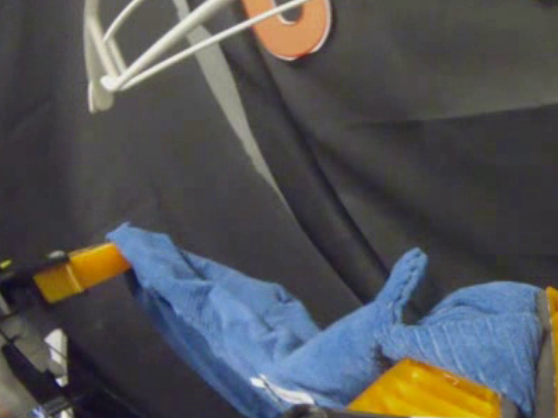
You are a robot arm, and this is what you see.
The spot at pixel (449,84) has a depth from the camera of 61.4 centimeters.
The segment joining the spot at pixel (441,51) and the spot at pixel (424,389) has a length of 61.9 centimeters.
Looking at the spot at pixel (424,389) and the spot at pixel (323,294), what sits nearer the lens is the spot at pixel (424,389).
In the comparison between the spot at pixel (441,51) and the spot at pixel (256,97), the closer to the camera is the spot at pixel (441,51).
